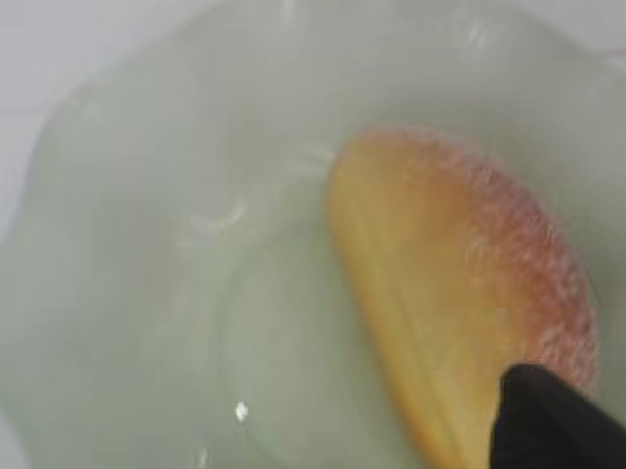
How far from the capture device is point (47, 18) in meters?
0.35

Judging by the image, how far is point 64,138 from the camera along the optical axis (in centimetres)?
27.8

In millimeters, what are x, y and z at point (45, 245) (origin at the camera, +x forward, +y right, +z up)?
(274, -78, -3)

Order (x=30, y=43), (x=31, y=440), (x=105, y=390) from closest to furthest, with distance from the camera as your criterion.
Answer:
(x=31, y=440) < (x=105, y=390) < (x=30, y=43)

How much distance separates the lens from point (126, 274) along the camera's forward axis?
30.0cm

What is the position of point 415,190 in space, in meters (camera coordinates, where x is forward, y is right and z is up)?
(0.276, 0.029, 0.013)

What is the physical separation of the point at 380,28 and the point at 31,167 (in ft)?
0.39

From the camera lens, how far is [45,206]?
0.897 feet

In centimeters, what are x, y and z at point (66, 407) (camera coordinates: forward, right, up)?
(26.9, -7.0, -4.9)

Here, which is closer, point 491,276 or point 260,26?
point 491,276

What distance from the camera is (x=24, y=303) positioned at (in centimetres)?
26.8

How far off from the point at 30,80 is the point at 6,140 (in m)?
0.03

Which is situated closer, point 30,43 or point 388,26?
point 388,26

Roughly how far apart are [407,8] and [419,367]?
0.11 meters

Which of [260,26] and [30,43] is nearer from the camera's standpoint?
[260,26]

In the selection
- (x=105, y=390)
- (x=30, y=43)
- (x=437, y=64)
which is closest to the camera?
(x=105, y=390)

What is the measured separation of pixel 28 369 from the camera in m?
0.26

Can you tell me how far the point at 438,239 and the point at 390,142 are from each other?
3.6 centimetres

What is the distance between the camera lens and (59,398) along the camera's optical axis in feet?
0.88

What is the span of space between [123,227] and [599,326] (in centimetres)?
14.6

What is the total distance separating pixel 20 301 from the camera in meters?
0.27

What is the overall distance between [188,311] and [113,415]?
4.5 centimetres

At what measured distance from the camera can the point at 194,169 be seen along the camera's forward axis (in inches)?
12.34
